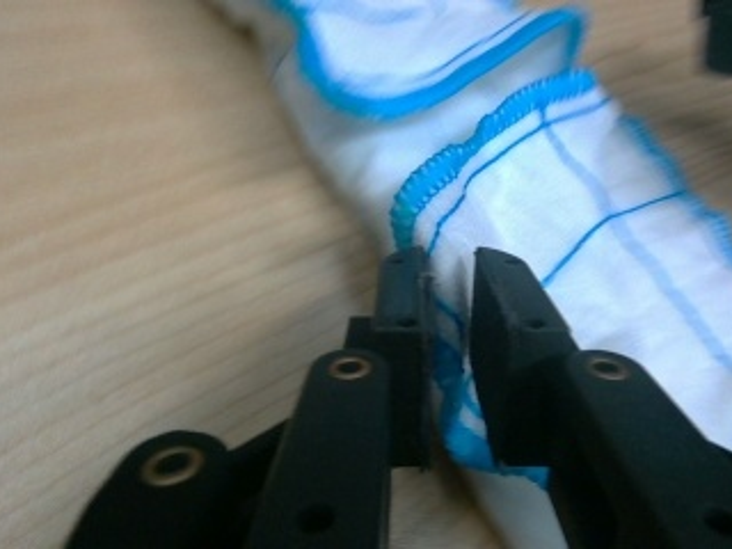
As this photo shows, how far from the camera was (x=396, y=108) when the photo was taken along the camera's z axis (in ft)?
0.389

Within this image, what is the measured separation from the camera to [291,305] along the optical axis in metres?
0.129

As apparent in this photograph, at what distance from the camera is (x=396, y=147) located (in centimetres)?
12.7

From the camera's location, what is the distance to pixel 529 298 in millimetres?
83

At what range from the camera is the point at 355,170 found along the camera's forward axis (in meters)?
0.129

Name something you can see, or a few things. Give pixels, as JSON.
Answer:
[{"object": "cloth", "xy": [605, 229]}]

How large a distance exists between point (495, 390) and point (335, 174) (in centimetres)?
8.5

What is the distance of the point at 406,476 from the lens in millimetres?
112

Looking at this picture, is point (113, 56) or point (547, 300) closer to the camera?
point (547, 300)

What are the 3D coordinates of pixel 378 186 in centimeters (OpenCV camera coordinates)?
(0.3, -2.2, 12.5)

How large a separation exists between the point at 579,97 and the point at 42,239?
15.6cm

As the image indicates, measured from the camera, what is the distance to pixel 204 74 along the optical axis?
165mm

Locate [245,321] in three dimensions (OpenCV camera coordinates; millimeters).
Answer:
(-29, 12, 124)

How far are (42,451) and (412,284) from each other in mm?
80

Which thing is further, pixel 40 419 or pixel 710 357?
pixel 710 357

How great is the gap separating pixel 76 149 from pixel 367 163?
0.080m

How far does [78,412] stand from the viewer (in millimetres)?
107

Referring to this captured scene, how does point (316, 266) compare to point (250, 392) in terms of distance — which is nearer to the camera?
point (250, 392)
